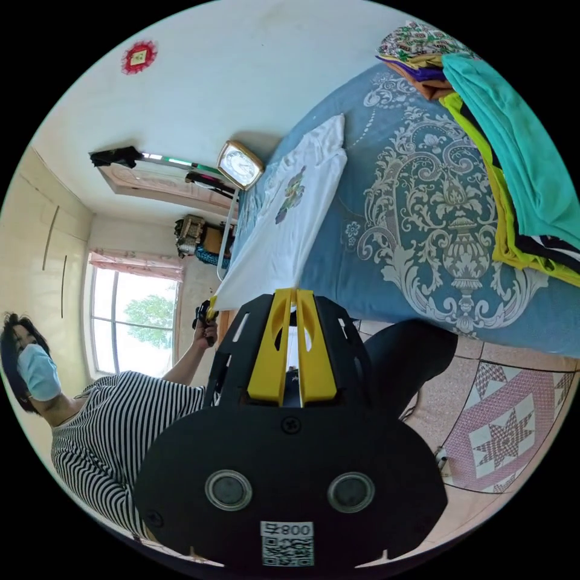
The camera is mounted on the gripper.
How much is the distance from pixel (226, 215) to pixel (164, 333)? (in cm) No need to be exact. About 310 centimeters.
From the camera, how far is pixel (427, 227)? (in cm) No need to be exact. About 24 centimeters.
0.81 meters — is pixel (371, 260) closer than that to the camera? Yep.
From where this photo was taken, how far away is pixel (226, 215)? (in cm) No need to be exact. About 258 centimeters.
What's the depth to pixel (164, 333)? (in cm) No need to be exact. About 335 centimeters.
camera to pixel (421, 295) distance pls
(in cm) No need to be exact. About 24 centimeters.
